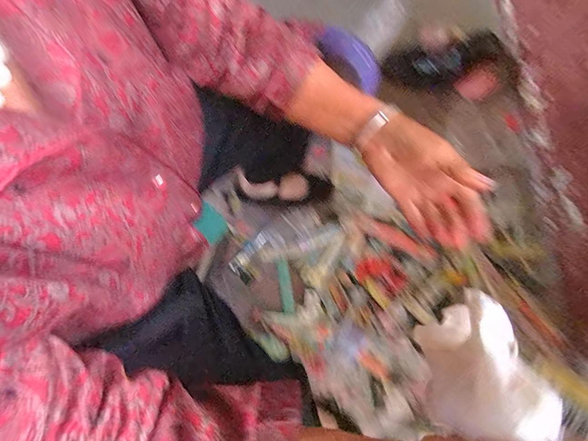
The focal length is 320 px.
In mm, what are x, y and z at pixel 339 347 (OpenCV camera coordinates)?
(94, 264, 668)

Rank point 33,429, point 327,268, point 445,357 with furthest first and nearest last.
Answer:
point 327,268, point 445,357, point 33,429

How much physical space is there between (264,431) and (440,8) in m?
1.318

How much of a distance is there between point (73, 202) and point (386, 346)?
0.623 meters

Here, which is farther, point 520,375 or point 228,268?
point 228,268

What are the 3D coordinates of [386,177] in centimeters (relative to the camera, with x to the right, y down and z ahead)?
(9.5, -4.4, 32.9)

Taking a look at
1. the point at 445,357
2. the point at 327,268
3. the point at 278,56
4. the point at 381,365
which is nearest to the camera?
the point at 445,357

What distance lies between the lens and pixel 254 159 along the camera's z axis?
26.60 inches

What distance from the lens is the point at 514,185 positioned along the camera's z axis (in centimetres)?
82.6

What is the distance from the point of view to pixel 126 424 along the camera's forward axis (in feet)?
0.650

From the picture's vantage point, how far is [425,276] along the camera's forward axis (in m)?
0.729

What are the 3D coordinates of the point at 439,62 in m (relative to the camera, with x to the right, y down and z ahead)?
(0.386, -0.419, 0.852)

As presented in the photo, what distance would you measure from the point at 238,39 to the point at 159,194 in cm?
17.3

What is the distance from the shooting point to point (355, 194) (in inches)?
30.14

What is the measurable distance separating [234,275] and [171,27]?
1.776 feet

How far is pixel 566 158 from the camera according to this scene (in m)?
0.716

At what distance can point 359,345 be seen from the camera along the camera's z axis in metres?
0.664

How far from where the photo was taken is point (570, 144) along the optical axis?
71.4 cm

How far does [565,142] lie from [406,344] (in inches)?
22.81

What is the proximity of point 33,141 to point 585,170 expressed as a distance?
907 mm

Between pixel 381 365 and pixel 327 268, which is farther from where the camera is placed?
pixel 327 268

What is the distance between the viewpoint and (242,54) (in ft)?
1.031
